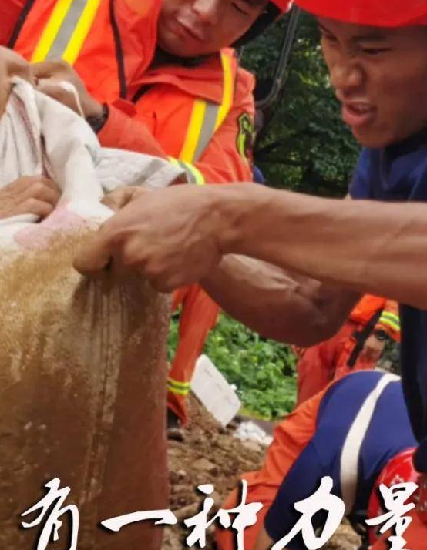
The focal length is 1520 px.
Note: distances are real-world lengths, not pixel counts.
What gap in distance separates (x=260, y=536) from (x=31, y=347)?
1.78m

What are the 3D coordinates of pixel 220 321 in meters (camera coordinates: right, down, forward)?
(0.05, 0.37, 12.33)

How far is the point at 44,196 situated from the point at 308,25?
16355 mm

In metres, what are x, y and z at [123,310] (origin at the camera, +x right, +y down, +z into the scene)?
(-0.15, 0.06, 2.56)

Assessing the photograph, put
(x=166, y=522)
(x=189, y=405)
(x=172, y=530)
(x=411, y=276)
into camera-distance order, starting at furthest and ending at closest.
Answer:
1. (x=189, y=405)
2. (x=172, y=530)
3. (x=166, y=522)
4. (x=411, y=276)

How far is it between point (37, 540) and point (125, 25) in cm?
206

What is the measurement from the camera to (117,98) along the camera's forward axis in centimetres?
418

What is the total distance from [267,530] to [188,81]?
4.25 feet

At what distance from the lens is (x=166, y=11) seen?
4336mm

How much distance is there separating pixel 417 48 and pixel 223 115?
157cm

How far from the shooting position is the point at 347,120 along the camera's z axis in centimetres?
290

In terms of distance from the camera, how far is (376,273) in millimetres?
2329

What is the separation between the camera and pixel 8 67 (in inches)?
136

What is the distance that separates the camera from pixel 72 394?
2492 millimetres

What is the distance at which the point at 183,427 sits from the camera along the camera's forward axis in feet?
22.9

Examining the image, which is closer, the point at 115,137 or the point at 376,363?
the point at 115,137

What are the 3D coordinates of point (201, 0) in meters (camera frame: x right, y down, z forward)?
(-0.03, -0.78, 4.31)

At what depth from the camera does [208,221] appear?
2347mm

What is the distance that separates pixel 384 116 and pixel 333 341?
9.32ft

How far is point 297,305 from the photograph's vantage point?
328 cm

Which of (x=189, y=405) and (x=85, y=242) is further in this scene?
(x=189, y=405)

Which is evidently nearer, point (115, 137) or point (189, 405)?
point (115, 137)

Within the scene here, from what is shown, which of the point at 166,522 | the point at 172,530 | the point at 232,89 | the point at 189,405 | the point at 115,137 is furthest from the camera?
the point at 189,405
